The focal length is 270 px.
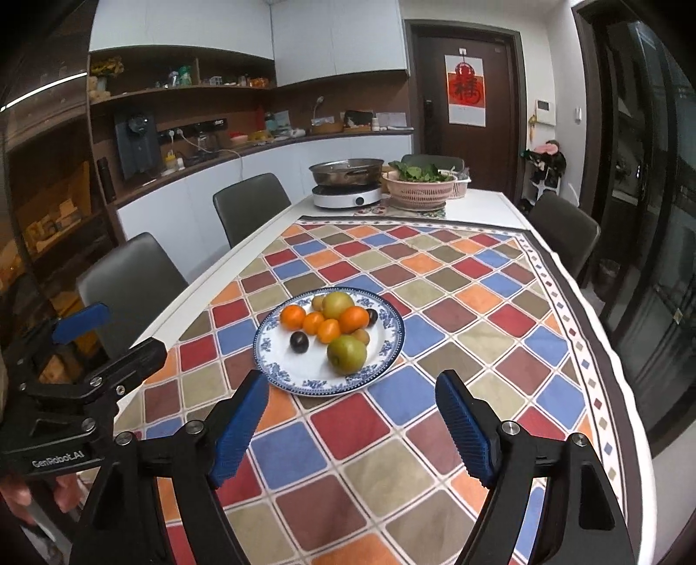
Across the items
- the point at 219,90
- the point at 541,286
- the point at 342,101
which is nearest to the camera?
the point at 541,286

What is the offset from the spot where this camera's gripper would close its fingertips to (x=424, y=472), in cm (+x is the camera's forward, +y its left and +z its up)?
(9.1, -7.1, -13.6)

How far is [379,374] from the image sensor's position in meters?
0.31

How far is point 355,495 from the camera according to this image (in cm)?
20.8

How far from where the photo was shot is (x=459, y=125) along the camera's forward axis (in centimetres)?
183.1

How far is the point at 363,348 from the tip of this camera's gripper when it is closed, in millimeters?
190

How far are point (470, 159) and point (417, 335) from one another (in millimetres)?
2279

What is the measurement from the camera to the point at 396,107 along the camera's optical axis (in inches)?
68.41

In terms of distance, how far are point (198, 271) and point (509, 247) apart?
4.147 feet

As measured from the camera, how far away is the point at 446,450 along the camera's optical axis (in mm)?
236

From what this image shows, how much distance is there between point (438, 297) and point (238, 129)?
211.8cm

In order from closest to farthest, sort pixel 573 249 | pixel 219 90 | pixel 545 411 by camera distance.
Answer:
pixel 545 411
pixel 573 249
pixel 219 90

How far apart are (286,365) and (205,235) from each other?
1.09 meters

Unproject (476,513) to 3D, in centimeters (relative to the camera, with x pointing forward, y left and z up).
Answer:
(17.3, -11.8, -20.3)

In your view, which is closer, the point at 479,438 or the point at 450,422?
the point at 479,438

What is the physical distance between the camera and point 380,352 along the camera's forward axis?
347 mm

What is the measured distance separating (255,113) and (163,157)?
1.09 m

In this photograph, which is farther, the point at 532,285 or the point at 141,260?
the point at 141,260

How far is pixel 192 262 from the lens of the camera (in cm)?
109.4

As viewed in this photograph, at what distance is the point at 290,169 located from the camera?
1784 millimetres

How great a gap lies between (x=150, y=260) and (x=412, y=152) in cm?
180.3

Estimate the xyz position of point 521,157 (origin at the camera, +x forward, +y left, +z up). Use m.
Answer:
(1.685, -1.416, 1.189)

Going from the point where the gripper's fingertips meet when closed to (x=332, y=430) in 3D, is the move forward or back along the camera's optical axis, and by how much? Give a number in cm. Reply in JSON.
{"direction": "forward", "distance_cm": 14.2}

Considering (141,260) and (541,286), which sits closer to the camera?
(541,286)

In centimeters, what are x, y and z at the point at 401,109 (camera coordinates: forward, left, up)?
(173.6, -39.8, 152.3)

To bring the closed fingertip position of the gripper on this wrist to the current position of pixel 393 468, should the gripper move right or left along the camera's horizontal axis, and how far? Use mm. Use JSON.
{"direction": "right", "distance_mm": 40}

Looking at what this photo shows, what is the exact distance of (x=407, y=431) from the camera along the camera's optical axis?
26.1 cm
